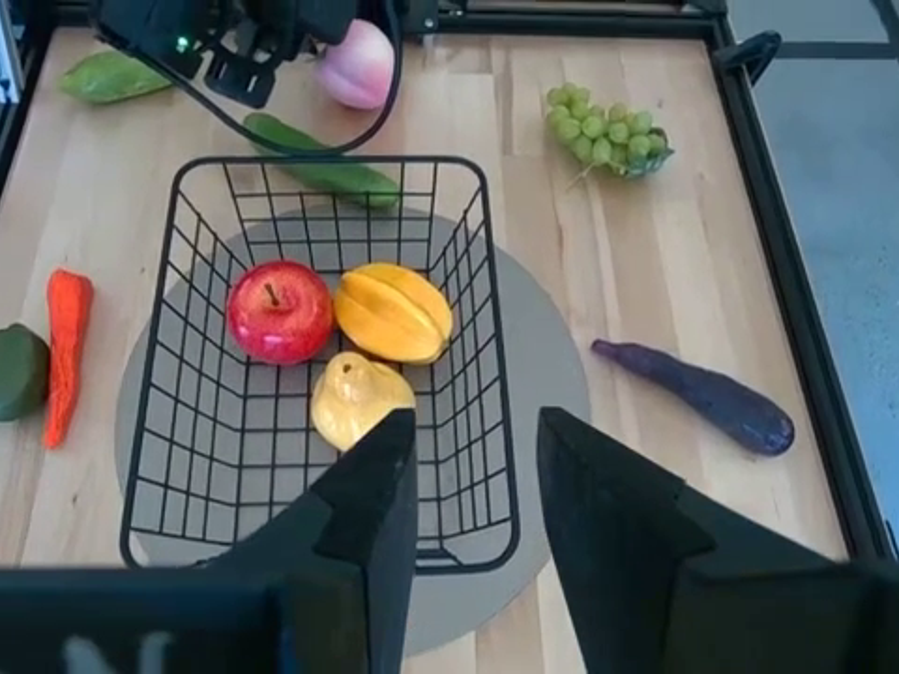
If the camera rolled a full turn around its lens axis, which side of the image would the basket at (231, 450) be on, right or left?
Left.
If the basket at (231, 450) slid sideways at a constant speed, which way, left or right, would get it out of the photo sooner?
Left.
